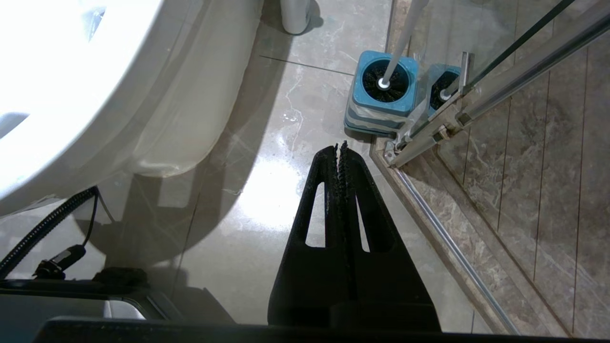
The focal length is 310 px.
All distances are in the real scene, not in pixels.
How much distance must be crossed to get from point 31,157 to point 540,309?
822mm

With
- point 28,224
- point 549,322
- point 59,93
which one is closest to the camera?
point 59,93

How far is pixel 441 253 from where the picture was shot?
61.3 centimetres

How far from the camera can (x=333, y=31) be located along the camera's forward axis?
0.719 m

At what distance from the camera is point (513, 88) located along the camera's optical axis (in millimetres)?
259

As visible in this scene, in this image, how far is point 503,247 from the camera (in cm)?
62.4

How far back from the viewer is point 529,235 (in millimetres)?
629

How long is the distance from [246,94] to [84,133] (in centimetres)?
45.6

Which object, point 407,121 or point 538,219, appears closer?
point 407,121

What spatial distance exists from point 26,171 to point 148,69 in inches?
5.25

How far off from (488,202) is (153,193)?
2.298ft

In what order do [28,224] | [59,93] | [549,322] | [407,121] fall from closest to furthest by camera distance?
[59,93] < [407,121] < [549,322] < [28,224]

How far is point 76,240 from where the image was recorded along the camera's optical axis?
2.055ft

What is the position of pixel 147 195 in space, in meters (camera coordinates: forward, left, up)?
(0.645, 0.330, -0.043)

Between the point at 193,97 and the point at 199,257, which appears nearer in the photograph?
the point at 193,97

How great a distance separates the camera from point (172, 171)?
62.2 centimetres

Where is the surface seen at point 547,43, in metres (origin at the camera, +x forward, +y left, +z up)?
(0.216, -0.174, 0.094)

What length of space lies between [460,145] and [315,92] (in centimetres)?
33.6

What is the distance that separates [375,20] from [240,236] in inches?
23.24

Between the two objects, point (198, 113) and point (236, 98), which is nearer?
point (198, 113)

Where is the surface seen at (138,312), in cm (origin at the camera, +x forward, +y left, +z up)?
(37.2, 20.2, -16.8)

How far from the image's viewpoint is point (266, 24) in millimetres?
715

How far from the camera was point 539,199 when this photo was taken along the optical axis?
2.090ft
